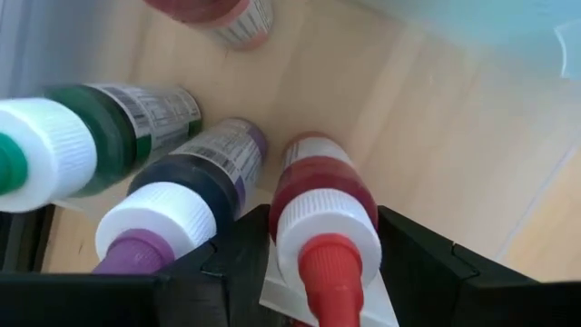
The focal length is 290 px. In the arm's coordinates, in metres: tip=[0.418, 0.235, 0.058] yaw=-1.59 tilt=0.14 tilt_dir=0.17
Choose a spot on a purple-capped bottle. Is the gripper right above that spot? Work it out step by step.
Purple-capped bottle: pixel (186, 196)
Where the gripper would land: (320, 217)
Error right in the image ≈ -0.036 m
Error up in the image ≈ 0.018 m
Image right, in the arm's axes = (cos(yaw), sin(yaw)) = (cos(-1.59), sin(-1.59)) = (-0.019, -1.000)
Image up, in the arm's axes = (-sin(yaw), cos(yaw)) = (1.000, -0.019)
Move = error right × image right + error up × image up = -0.036 × (-0.019, -1.000) + 0.018 × (1.000, -0.019) = (0.019, 0.036) m
Target = tip + move = (0.418, 0.235) + (0.019, 0.036) = (0.437, 0.271) m
Distance to move = √(0.019² + 0.036²) = 0.041 m
Lined up (within 0.02 m)? 0.041 ≥ 0.02, so no
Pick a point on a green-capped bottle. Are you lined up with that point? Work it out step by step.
Green-capped bottle: pixel (86, 136)
Where the gripper would land: (320, 217)
Error right in the image ≈ -0.064 m
Error up in the image ≈ 0.034 m
Image right, in the arm's axes = (cos(yaw), sin(yaw)) = (cos(-1.59), sin(-1.59)) = (-0.019, -1.000)
Image up, in the arm's axes = (-sin(yaw), cos(yaw)) = (1.000, -0.019)
Move = error right × image right + error up × image up = -0.064 × (-0.019, -1.000) + 0.034 × (1.000, -0.019) = (0.035, 0.063) m
Target = tip + move = (0.418, 0.235) + (0.035, 0.063) = (0.453, 0.298) m
Distance to move = √(0.035² + 0.063²) = 0.072 m
Lined up (within 0.02 m)? 0.072 ≥ 0.02, so no
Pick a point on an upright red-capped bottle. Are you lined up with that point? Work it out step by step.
Upright red-capped bottle: pixel (323, 213)
Where the gripper would land: (320, 217)
Error right in the image ≈ -0.001 m
Error up in the image ≈ 0.016 m
Image right, in the arm's axes = (cos(yaw), sin(yaw)) = (cos(-1.59), sin(-1.59)) = (-0.019, -1.000)
Image up, in the arm's axes = (-sin(yaw), cos(yaw)) = (1.000, -0.019)
Move = error right × image right + error up × image up = -0.001 × (-0.019, -1.000) + 0.016 × (1.000, -0.019) = (0.016, 0.001) m
Target = tip + move = (0.418, 0.235) + (0.016, 0.001) = (0.434, 0.236) m
Distance to move = √(0.016² + 0.001²) = 0.016 m
Lined up (within 0.02 m)? 0.016 < 0.02, so yes
